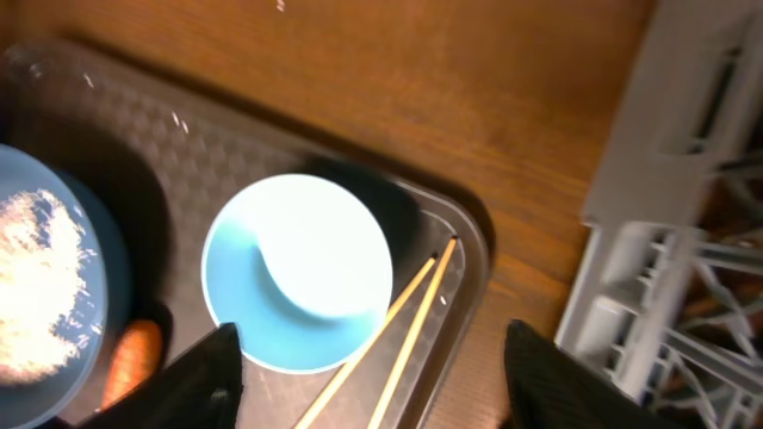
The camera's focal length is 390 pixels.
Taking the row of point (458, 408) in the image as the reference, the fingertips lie above it.
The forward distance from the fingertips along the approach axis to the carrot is 137 millimetres.
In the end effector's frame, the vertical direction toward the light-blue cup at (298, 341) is down.
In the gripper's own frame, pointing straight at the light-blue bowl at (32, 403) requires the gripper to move down.
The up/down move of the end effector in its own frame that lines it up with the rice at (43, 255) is 87 millimetres down.
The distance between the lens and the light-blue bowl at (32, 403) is 288 millimetres.
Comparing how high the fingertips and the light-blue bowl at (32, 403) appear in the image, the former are higher.
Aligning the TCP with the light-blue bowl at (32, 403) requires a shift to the left.
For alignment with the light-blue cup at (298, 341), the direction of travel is left.
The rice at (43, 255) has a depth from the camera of 305 millimetres.
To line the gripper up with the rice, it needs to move 268 millimetres to the left.
